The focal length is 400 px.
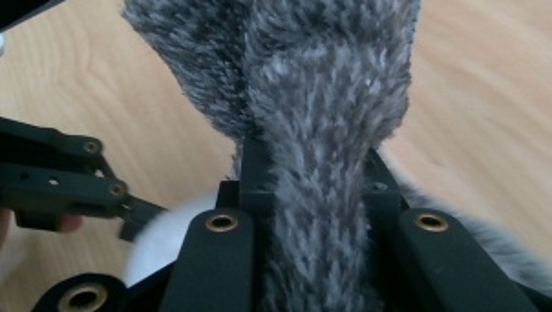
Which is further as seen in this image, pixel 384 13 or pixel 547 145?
pixel 547 145

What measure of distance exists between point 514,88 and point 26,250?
334 millimetres

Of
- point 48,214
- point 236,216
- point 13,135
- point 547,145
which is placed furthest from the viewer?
point 547,145

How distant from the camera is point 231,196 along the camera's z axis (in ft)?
0.29

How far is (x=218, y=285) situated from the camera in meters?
0.06

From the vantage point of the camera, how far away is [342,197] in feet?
0.23

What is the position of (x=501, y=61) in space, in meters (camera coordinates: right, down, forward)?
(0.155, -0.066, 0.271)

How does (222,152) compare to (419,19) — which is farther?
(419,19)

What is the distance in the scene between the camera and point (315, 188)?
7.2 cm

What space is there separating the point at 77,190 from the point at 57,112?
174 mm

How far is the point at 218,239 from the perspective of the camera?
67 millimetres

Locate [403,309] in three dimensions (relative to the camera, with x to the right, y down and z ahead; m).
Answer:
(0.021, 0.026, 0.068)

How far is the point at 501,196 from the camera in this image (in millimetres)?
234

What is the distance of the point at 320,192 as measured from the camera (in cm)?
7.2

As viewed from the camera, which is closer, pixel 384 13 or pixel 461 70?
pixel 384 13

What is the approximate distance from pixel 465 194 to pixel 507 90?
0.08m

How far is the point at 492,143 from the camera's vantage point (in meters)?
0.25

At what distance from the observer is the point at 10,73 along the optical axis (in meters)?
0.32

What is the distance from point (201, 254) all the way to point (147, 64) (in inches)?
10.77

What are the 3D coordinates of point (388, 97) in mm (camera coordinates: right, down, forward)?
(23, -12, 81)

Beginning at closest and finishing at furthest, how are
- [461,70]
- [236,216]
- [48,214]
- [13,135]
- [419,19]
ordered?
[236,216], [13,135], [48,214], [461,70], [419,19]

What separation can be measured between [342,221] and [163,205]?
8.03 inches
